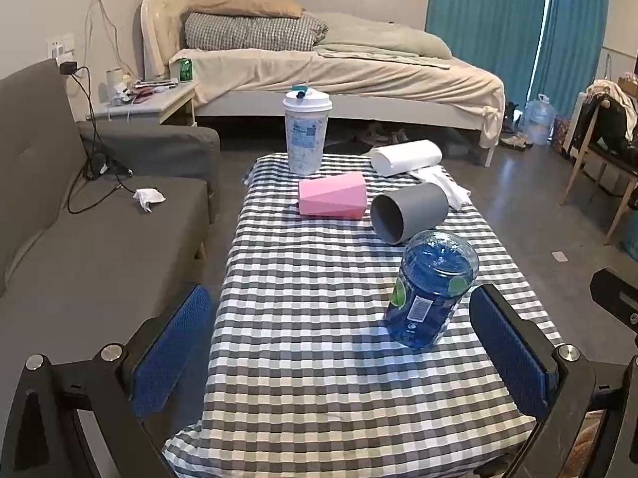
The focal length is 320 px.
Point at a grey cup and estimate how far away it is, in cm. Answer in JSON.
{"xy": [407, 212], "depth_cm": 40.4}
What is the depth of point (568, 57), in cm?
261.1
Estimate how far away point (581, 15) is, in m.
2.244
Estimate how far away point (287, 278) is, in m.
0.363
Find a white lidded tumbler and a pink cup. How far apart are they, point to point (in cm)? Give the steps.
White lidded tumbler: pixel (307, 133), depth ≈ 53.8 cm
Pink cup: pixel (332, 195), depth ≈ 45.0 cm
Difference across the image ≈ 11.5 cm
Depth difference = 53.8 - 45.0 = 8.8 cm
Straight-line distance = sqrt(difference across the image^2 + depth difference^2) = sqrt(11.5^2 + 8.8^2) = 14.5 cm
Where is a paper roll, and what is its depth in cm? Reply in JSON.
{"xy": [405, 157], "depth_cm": 60.2}
